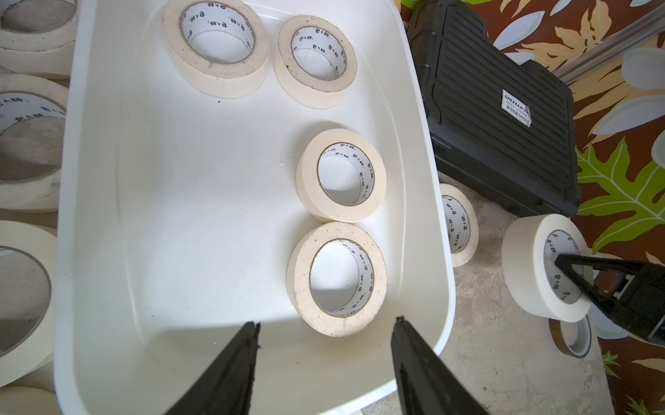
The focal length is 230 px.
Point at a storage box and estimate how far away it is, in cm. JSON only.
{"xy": [202, 187], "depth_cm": 26.7}
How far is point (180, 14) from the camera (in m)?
0.261
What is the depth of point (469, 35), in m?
0.388
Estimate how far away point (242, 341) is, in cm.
8.1
